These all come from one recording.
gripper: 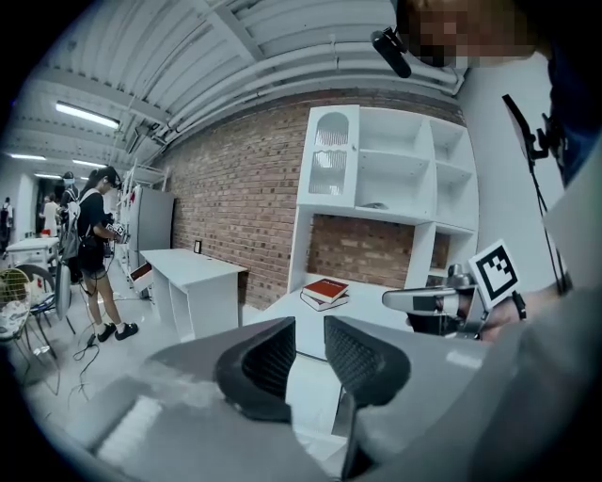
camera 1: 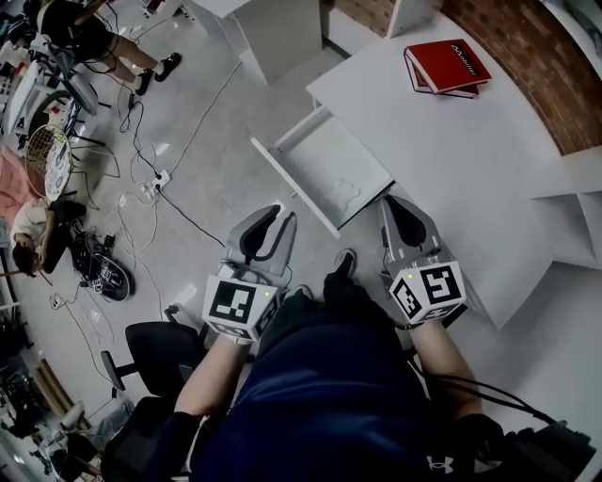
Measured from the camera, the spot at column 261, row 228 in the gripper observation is 1160 mm away.
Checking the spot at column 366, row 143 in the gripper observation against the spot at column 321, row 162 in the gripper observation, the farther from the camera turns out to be the spot at column 366, row 143 in the gripper observation.
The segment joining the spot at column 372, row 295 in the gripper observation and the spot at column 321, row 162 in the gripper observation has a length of 844 mm.
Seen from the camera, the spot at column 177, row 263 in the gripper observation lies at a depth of 947 mm.
